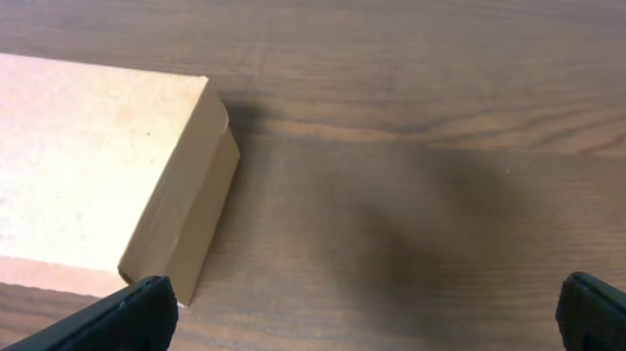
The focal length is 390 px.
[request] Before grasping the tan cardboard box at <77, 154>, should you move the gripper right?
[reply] no
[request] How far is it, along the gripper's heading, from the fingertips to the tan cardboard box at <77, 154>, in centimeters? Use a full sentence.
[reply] In the gripper's forward direction, the gap from the tips to the tan cardboard box at <77, 154> measures 12.9 cm.
